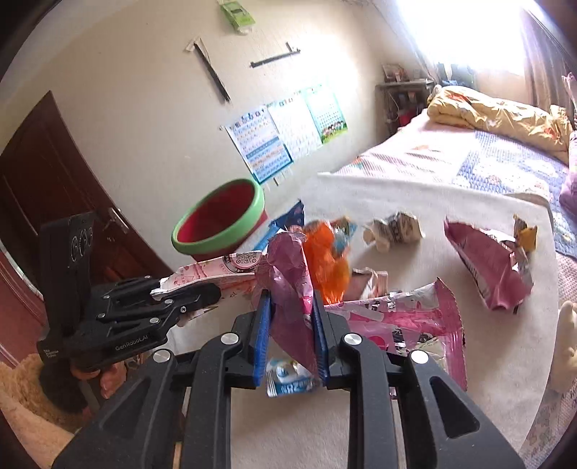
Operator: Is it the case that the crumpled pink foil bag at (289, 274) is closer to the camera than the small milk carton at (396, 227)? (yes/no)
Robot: Yes
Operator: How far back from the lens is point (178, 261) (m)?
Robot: 1.576 meters
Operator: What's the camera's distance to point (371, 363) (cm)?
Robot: 6.1 centimeters
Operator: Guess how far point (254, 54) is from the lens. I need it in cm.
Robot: 126.2 centimeters
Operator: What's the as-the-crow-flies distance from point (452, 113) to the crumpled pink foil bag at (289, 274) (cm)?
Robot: 174.6 centimeters
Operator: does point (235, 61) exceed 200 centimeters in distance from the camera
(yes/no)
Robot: No
